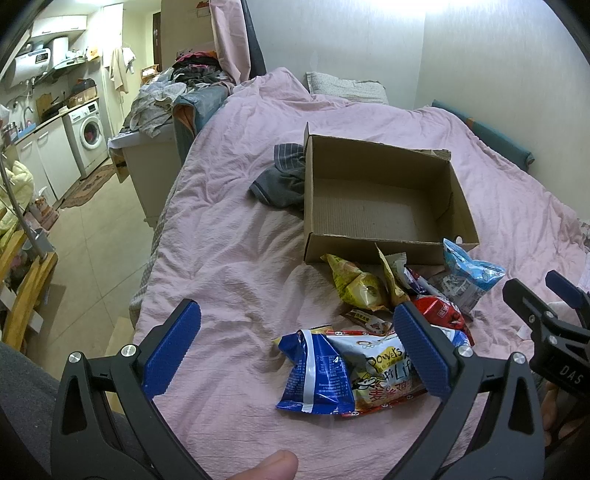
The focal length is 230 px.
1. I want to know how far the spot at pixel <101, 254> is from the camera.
About 946mm
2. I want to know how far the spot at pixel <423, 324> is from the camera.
About 82mm
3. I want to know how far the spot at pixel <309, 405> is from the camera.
About 168mm
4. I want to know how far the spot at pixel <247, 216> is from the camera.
About 411mm
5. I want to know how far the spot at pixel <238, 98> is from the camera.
About 659mm
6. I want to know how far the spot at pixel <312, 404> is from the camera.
About 168mm
